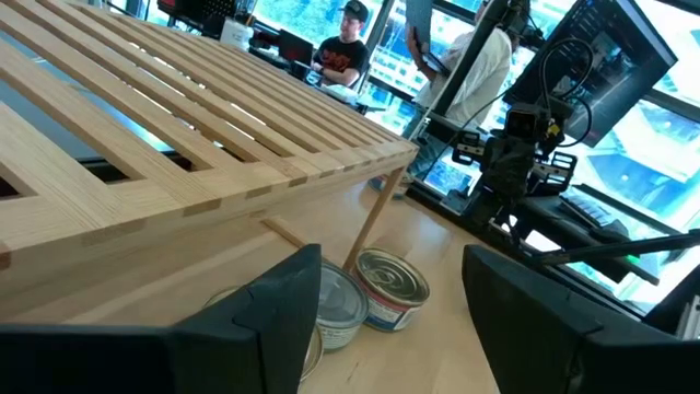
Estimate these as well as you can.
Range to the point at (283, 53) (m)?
2.334 metres
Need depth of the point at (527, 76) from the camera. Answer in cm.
81.6 centimetres
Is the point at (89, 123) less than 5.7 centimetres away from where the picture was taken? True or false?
False
